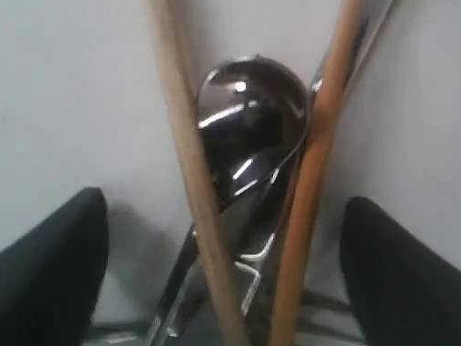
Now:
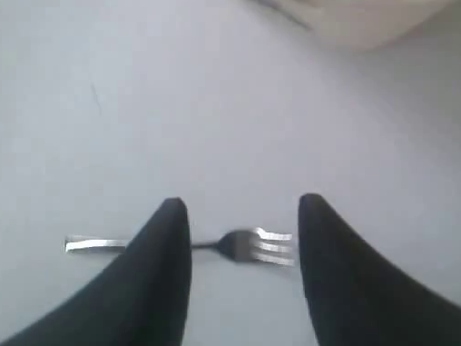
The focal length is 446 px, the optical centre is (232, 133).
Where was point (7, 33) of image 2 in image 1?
out of view
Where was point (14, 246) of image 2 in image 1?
out of view
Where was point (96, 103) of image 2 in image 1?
out of view
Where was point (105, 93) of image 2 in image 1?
out of view
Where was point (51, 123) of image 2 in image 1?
out of view
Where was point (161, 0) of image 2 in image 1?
out of view
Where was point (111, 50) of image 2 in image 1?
out of view
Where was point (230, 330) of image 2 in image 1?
out of view
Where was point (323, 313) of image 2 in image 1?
on the gripper
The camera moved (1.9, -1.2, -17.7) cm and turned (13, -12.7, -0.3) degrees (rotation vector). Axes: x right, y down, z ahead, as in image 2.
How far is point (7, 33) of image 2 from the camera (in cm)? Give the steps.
Same point in image 1: out of view, so can't triangulate
Estimated depth ≈ 33.2 cm
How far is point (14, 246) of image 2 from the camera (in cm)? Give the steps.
Same point in image 1: out of view, so can't triangulate
Estimated depth ≈ 31.8 cm
